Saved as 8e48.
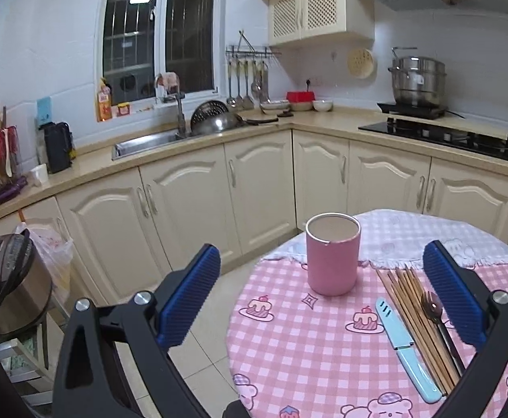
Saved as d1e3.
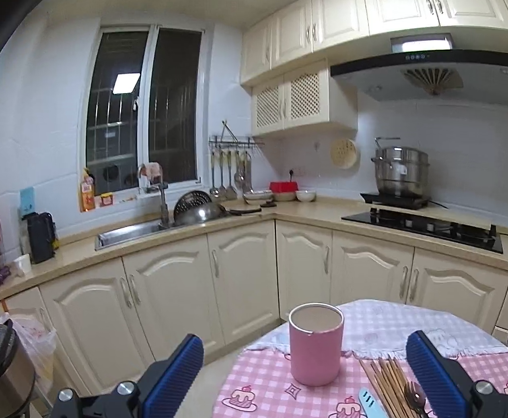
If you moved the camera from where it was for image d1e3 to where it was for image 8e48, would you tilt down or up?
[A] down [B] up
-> A
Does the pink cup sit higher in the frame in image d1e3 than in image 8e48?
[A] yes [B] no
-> B
